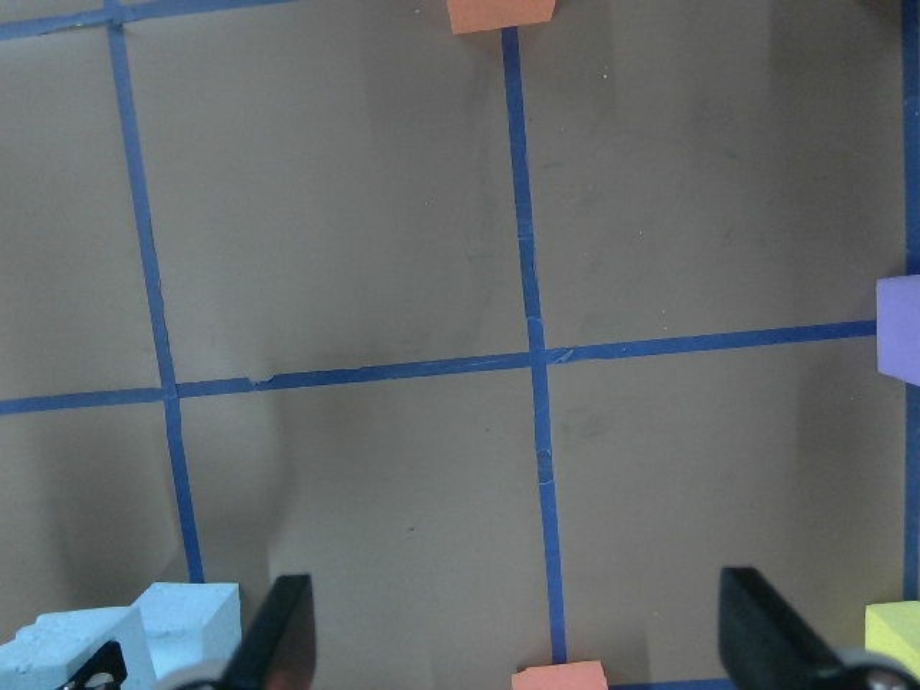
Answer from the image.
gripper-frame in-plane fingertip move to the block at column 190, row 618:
Left 18.5 cm, then down 14.3 cm.
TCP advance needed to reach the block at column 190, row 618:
24.6 cm.
